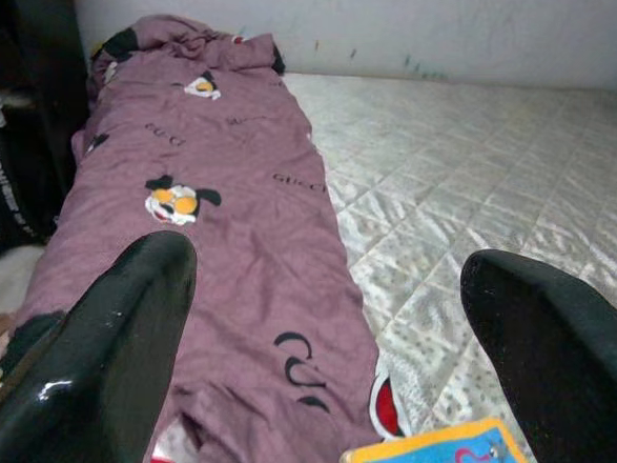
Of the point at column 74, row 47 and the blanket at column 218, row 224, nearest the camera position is the blanket at column 218, row 224.
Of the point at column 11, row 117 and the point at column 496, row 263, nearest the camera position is the point at column 496, row 263.
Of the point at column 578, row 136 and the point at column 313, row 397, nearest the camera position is the point at column 313, row 397.
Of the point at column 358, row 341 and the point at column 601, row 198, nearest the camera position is the point at column 358, row 341.
